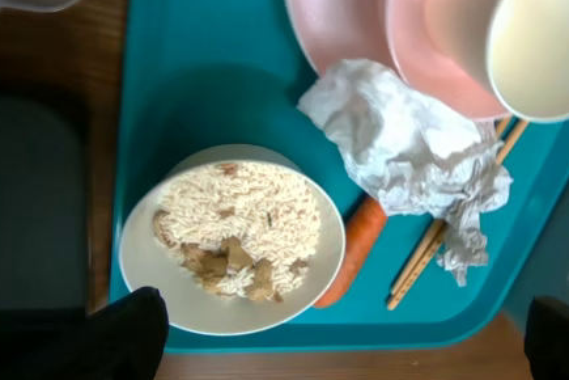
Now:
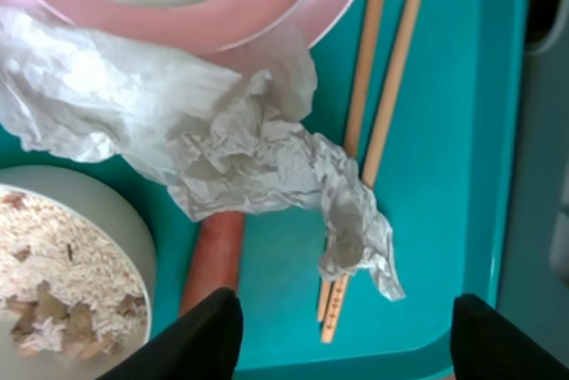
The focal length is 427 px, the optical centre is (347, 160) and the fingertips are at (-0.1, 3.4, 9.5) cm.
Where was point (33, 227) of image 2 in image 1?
[240, 193]
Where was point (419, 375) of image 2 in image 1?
[437, 340]
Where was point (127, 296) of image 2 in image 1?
[297, 259]
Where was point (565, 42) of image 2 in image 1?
out of view
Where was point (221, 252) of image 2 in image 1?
[371, 236]
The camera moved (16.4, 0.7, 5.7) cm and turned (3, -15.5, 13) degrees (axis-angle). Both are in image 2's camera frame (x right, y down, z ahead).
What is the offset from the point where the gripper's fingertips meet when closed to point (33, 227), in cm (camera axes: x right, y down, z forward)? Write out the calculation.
Match in image 1: (240, 193)
Lens distortion: small
Without the rotation = (240, 193) rotated by (-3, 15.5, -13) degrees = (369, 224)
Shift in x = 369 − 33 = 336 px
Pixels from centre = 369 − 347 = 22 px
Depth = (focal length × move right − pixels from centre × move ahead) ÷ shift = (427 × 16.4 − 22 × 5.7) ÷ 336 = (7002.8 − 125.4) ÷ 336 = 6877.4 ÷ 336 = 20.5 cm
Right of the camera ≈ -15.3 cm
Down from the camera ≈ 3.3 cm
From the fingertips = (right, down, depth) − fingertips = (-15.3, 3.3, 20.5) − (-0.1, 3.4, 9.5) = (-15.2, -0.1, 11.0) cm
Would closing now pinch that exact spot? no
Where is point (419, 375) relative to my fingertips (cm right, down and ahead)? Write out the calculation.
Match in image 1: (437, 340)
Lens distortion: small
Without the rotation = (437, 340) rotated by (-3, 15.5, -13) degrees = (620, 347)
Shift in x = 620 − 419 = 201 px
Pixels from centre = 620 − 347 = 273 px
Depth = (focal length × move right − pixels from centre × move ahead) ÷ shift = (427 × 16.4 − 273 × 5.7) ÷ 201 = (7002.8 − 1556.1) ÷ 201 = 5446.7 ÷ 201 = 27.1 cm
Right of the camera ≈ 4.6 cm
Down from the camera ≈ 13.8 cm
From the fingertips = (right, down, depth) − fingertips = (4.6, 13.8, 27.1) − (-0.1, 3.4, 9.5) = (4.7, 10.4, 17.6) cm
Would closing now pinch that exact spot? no
